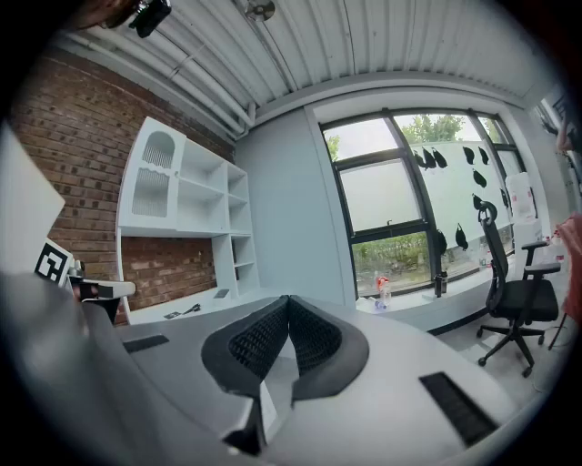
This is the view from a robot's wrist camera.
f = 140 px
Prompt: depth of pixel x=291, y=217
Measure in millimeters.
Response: approximately 1311 mm

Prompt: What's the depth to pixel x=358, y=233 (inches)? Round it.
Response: approximately 53 in

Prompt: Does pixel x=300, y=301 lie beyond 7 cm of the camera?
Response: yep

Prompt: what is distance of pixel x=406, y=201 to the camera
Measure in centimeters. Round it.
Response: approximately 120 cm

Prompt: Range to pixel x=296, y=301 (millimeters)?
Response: approximately 99 mm

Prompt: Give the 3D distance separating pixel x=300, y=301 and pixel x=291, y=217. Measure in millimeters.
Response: approximately 1225 mm

